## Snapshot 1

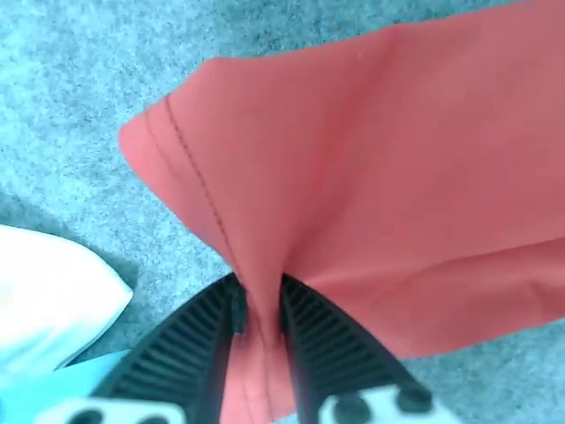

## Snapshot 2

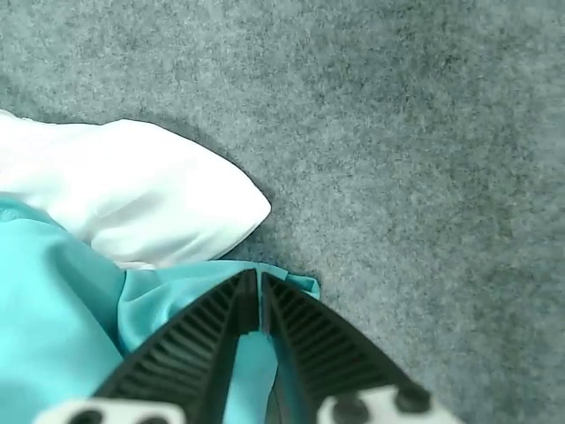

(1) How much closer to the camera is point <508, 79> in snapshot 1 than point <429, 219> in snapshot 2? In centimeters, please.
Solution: 9 cm.
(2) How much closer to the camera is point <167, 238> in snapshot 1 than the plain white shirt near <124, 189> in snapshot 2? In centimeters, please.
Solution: 5 cm.
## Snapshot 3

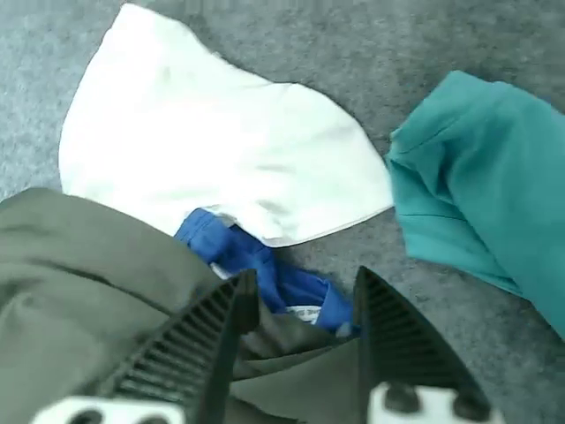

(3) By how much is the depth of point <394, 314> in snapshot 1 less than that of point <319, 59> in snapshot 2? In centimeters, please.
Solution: 5 cm.
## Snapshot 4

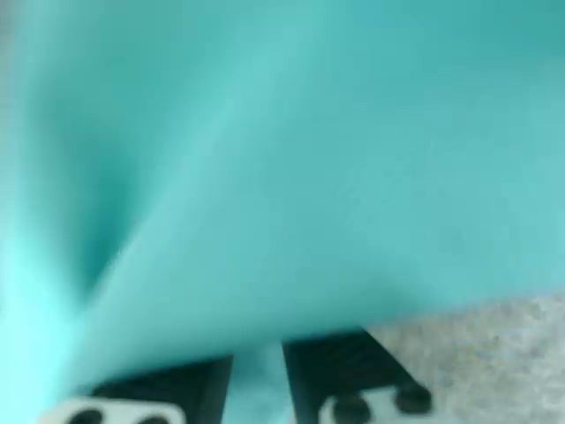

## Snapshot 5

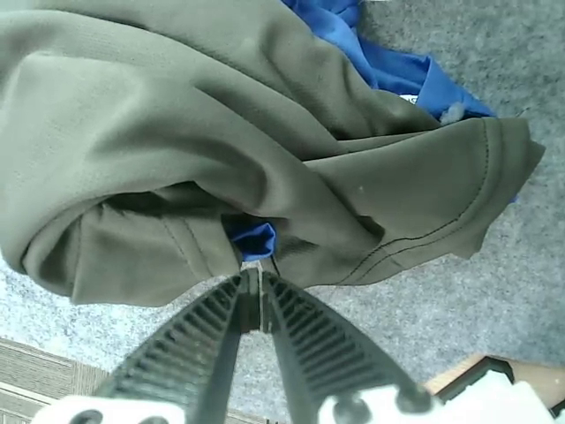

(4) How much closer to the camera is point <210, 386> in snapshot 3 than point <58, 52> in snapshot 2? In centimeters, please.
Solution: 15 cm.
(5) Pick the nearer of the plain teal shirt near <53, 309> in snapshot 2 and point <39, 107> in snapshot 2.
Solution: The plain teal shirt near <53, 309> in snapshot 2.
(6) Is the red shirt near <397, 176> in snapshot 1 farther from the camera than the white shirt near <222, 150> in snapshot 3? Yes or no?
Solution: No.
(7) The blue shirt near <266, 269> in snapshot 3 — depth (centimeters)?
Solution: 24 cm.
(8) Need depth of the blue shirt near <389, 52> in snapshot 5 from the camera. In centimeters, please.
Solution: 20 cm.
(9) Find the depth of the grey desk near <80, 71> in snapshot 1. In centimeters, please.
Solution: 16 cm.
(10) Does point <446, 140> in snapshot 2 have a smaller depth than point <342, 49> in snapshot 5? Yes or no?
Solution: No.
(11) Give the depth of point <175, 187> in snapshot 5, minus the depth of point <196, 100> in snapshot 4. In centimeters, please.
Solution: 3 cm.
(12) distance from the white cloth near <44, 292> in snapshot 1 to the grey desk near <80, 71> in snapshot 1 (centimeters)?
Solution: 10 cm.
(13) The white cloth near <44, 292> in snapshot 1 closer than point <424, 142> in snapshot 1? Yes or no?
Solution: No.
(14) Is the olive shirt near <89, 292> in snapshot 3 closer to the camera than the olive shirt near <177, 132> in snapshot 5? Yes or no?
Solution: No.
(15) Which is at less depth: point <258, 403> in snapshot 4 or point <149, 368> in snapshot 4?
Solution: Point <149, 368> in snapshot 4.
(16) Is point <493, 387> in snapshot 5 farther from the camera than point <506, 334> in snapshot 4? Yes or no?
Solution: Yes.
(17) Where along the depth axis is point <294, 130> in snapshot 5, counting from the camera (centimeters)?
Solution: 15 cm.
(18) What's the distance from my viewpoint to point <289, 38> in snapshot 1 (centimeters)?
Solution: 15 cm.
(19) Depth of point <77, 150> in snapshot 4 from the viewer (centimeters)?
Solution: 11 cm.
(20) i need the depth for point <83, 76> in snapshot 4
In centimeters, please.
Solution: 10 cm.
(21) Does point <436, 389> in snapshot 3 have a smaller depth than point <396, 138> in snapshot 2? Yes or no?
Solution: Yes.
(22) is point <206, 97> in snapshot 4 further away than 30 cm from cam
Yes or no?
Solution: No.
